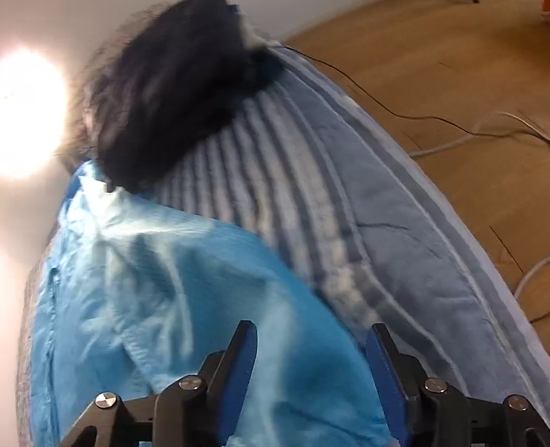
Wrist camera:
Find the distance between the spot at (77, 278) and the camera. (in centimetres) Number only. 42.5
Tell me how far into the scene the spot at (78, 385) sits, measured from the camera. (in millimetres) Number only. 298
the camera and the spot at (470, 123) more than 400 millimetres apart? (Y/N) Y
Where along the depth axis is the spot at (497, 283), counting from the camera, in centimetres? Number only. 14.6
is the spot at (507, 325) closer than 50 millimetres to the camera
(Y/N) N
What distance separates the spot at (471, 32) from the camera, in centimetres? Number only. 78.4
